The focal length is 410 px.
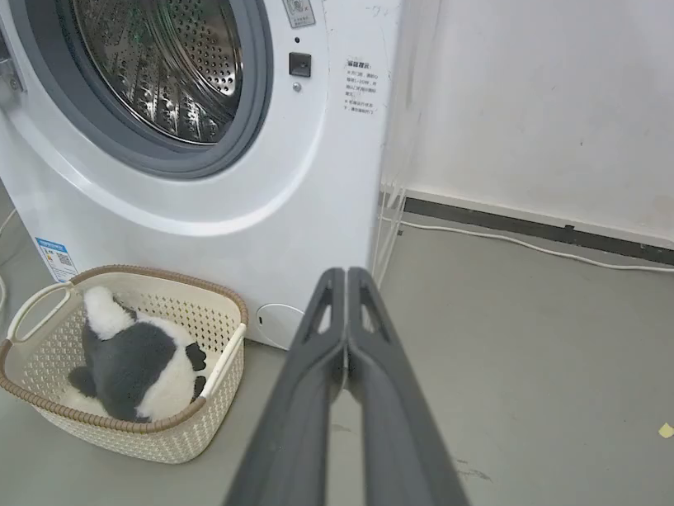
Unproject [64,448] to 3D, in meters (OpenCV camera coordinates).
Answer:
(-0.392, 0.282, 0.567)

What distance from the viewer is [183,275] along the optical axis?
0.64 metres

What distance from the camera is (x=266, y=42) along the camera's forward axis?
40.9cm

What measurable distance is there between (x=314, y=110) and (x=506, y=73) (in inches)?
22.61

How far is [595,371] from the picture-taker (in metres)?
0.71

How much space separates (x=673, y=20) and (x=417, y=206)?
0.60 m

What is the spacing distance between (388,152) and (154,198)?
0.35 m

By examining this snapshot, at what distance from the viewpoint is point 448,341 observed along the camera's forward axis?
2.483 feet

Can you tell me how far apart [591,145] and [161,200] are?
2.769 ft

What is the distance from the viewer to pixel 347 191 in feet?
1.49

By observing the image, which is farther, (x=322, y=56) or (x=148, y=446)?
(x=148, y=446)

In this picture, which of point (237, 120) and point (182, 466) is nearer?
point (237, 120)

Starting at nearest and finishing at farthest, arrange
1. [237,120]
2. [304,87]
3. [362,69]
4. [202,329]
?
[362,69] → [304,87] → [237,120] → [202,329]

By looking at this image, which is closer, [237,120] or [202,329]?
[237,120]

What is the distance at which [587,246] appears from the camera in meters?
0.97

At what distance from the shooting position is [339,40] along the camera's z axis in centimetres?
36.4

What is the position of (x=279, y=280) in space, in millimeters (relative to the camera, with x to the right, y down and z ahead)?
(-83, 39, 579)

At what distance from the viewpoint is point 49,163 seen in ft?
1.91

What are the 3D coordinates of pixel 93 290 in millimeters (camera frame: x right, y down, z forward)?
(-371, 58, 611)

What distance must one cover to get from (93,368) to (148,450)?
0.16 metres

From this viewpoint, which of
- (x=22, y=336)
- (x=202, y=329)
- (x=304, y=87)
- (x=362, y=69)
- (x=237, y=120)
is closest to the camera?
(x=362, y=69)

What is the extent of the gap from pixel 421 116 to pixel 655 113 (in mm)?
454

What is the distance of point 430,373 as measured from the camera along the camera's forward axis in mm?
698
